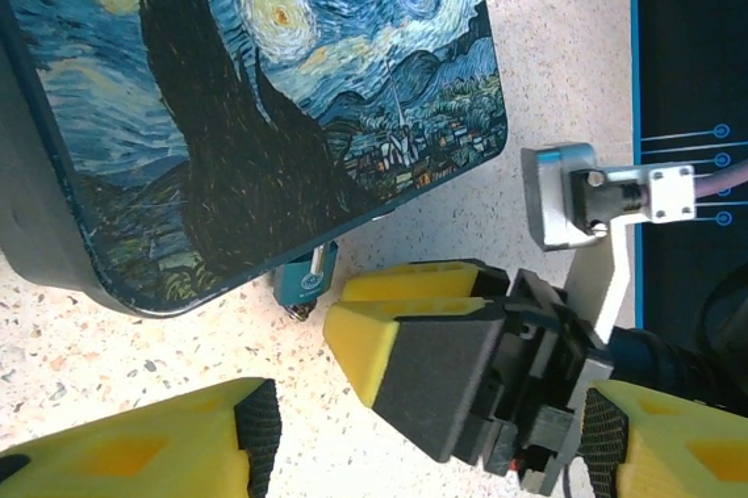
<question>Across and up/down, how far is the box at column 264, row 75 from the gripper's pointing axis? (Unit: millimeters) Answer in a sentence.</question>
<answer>Aligning the claw with the box at column 264, row 75 in the end effector's frame takes 41 millimeters left and 47 millimeters up.</answer>
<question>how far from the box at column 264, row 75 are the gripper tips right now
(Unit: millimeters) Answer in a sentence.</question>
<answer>The straight-line distance between the gripper tips and the box at column 264, row 75 is 87 millimeters.</answer>
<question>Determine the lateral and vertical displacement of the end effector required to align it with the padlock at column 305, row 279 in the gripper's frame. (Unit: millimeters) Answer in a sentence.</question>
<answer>The in-plane displacement from the gripper axis to the padlock at column 305, row 279 amounts to 50 millimeters left and 45 millimeters down.</answer>
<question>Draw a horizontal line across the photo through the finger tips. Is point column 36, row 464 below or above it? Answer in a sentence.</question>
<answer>Point column 36, row 464 appears below the finger tips in the photo.</answer>
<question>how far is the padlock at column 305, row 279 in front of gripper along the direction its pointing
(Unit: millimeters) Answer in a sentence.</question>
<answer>Projected onto the approach axis, the distance from the fingertips to the padlock at column 305, row 279 comes to 107 millimeters.</answer>
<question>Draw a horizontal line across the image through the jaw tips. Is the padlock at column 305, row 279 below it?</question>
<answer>No.</answer>
